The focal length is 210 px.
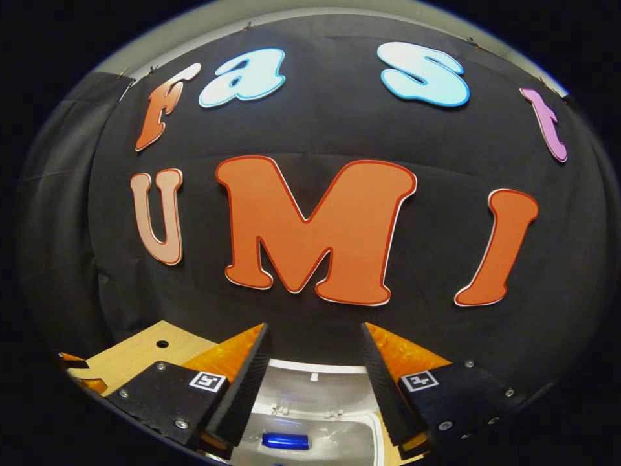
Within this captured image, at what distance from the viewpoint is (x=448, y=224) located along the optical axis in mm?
291

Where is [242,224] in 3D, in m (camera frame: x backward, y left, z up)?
(-0.364, 0.124, 0.017)

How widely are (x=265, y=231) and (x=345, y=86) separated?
0.328 meters

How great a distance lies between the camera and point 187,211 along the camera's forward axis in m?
0.392

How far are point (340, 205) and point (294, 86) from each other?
10.49 inches

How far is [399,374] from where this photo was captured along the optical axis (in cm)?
7.0

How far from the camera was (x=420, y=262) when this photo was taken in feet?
1.049

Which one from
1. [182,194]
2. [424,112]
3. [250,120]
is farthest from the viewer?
[182,194]

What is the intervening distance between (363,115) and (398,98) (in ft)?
0.260

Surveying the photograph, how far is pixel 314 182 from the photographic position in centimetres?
31.6

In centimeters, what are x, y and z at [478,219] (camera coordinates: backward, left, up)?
(-27.4, -29.4, 2.9)

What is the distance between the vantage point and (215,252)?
403 mm

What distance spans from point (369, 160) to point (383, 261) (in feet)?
0.618

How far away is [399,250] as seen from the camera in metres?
0.321

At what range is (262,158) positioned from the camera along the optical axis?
0.324 m

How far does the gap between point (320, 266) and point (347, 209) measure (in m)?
0.121

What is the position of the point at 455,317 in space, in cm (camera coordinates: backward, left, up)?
(-33.4, -31.7, -20.7)

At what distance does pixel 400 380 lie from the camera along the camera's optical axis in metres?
0.061

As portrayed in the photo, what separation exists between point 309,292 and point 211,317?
321 mm

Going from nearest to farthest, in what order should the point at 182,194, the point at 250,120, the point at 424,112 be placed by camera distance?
the point at 424,112
the point at 250,120
the point at 182,194

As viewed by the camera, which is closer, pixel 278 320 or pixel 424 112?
pixel 424 112

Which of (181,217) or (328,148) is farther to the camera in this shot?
(181,217)
